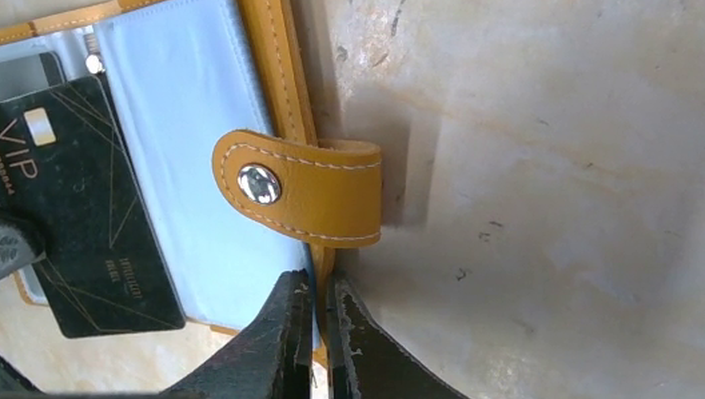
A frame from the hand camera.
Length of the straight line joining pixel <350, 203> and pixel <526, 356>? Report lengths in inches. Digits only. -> 2.0
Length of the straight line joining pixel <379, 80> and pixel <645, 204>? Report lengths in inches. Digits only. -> 2.2
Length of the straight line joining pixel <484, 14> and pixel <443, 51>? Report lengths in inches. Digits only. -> 0.4
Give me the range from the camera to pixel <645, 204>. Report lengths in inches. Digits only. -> 4.1
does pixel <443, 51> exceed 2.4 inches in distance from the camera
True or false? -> true
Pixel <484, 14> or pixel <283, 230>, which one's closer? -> pixel <484, 14>
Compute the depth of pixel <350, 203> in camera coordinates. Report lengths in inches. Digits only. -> 4.9
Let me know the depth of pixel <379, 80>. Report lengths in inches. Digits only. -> 4.9
